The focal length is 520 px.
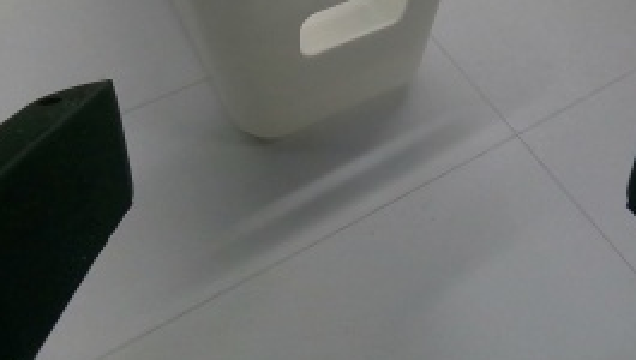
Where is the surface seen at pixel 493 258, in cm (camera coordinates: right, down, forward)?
(6.6, 2.9, 19.6)

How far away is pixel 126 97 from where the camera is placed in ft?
0.763

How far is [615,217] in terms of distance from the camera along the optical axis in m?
0.201

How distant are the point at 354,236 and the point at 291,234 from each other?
0.024 meters

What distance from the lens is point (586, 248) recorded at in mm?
196

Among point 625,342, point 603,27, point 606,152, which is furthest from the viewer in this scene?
point 603,27

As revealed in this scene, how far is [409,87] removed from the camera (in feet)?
0.762

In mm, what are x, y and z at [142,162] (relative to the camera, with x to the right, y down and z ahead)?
(-72, -8, 218)

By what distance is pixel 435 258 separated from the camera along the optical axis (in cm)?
19.6

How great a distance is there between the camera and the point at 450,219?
203 mm

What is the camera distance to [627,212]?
0.202 metres

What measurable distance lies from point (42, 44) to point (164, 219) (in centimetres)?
11.4

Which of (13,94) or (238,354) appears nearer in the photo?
(238,354)

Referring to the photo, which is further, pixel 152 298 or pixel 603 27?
pixel 603 27

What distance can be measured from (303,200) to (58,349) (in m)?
0.099

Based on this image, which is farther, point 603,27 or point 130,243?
point 603,27

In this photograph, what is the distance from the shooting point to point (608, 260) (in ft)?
0.636

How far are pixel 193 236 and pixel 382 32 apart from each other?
0.104m

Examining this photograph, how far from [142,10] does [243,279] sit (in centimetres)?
14.8

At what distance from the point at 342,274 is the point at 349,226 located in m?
0.019

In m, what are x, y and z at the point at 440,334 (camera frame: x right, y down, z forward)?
(0.043, 0.054, 0.184)

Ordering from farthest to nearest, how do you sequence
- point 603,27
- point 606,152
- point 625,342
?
point 603,27, point 606,152, point 625,342

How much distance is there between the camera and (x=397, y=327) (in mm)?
185
